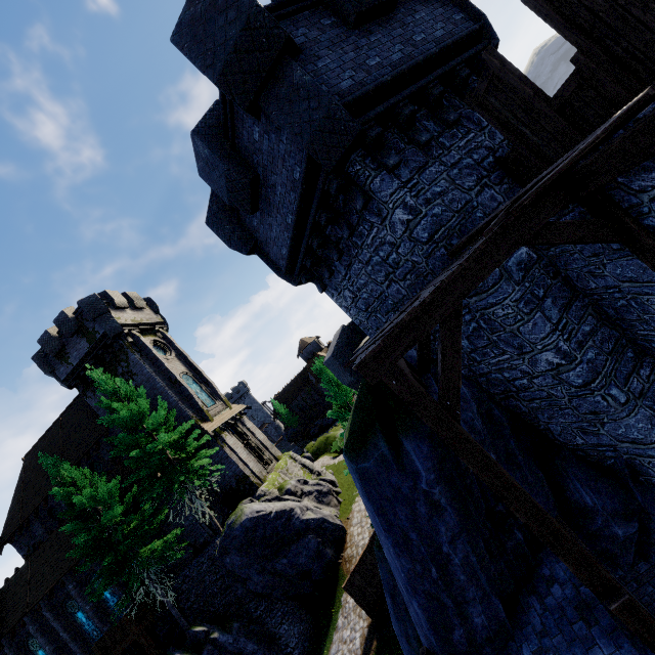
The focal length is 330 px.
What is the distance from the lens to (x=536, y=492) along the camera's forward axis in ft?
21.5

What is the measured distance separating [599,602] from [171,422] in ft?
71.6

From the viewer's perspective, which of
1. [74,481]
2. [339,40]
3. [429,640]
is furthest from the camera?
[74,481]

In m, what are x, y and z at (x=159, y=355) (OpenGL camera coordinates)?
(-13.86, -2.32, -26.95)

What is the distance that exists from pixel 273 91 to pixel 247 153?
189 cm

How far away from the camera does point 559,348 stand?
222 inches

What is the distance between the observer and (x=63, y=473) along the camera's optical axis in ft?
65.2

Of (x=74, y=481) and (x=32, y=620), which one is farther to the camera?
(x=32, y=620)

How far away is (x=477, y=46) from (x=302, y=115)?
4738 mm

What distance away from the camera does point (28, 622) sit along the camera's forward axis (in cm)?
2438

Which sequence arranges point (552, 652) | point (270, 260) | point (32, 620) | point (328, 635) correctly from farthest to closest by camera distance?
point (32, 620) > point (328, 635) > point (270, 260) > point (552, 652)

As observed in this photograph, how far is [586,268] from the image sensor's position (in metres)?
5.38

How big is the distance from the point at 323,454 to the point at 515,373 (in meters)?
37.0

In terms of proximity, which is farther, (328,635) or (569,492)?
(328,635)

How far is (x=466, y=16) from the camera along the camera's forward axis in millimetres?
7332

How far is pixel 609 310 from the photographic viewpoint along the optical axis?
584 centimetres

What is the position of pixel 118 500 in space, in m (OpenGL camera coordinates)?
(-13.43, -11.13, -21.02)

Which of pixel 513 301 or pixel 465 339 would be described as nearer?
pixel 513 301

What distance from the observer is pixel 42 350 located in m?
26.4

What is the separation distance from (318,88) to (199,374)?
2820 centimetres

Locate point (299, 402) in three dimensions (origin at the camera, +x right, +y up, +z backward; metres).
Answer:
(-5.80, -15.50, -67.50)

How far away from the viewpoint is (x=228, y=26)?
5.37 metres

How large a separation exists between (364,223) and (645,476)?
7.12 metres
